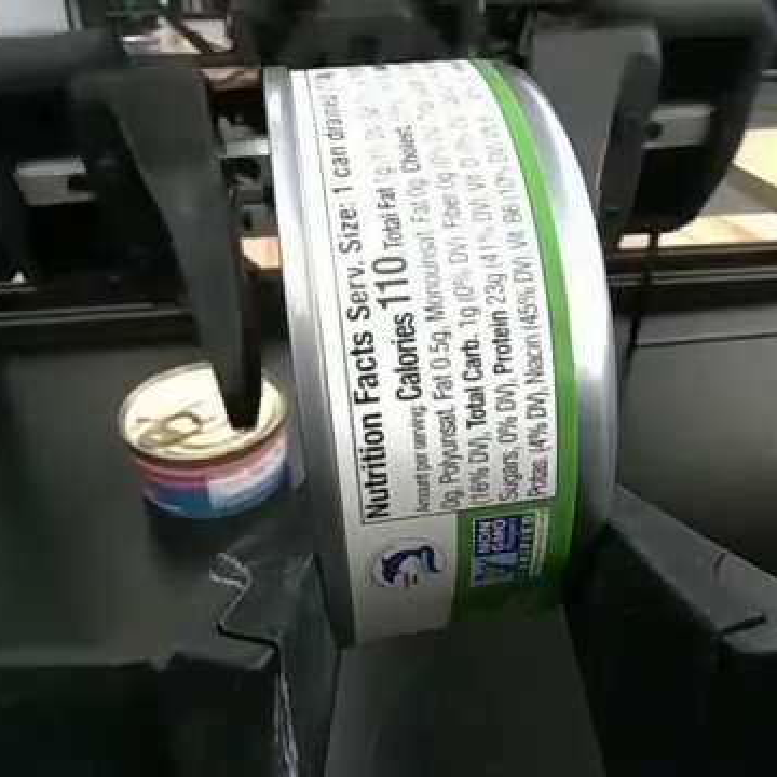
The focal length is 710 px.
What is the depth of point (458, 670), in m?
0.28
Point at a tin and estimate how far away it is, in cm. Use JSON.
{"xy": [210, 465], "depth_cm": 33.5}
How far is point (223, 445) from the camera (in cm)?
34.0
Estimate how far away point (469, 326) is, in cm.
7.2
